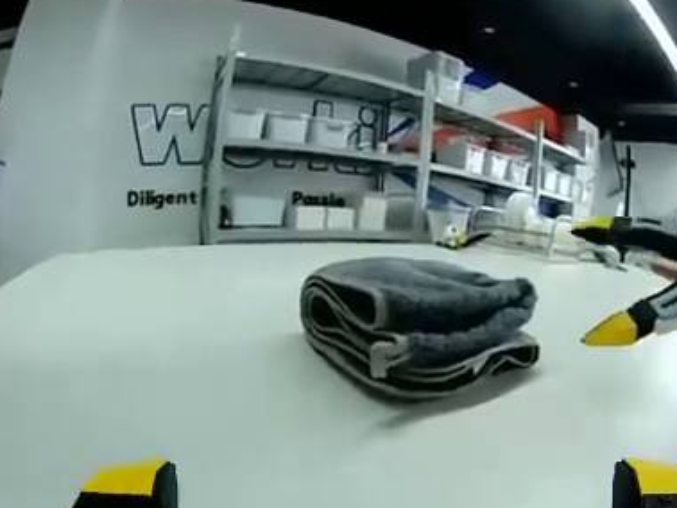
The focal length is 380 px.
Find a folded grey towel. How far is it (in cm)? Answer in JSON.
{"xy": [418, 326], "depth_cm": 25.9}
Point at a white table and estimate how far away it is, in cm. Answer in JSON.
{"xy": [81, 392], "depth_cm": 20.7}
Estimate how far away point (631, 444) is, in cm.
21.1
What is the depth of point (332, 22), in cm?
261.7
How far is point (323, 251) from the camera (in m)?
1.074
